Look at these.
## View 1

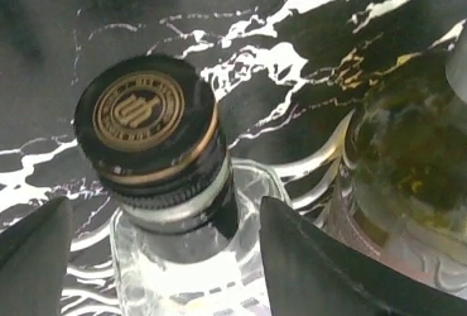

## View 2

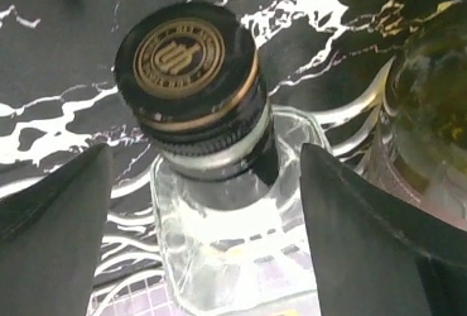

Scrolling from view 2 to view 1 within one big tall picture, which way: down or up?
Up.
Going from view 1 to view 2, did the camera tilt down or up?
Down.
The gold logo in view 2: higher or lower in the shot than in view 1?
Higher.
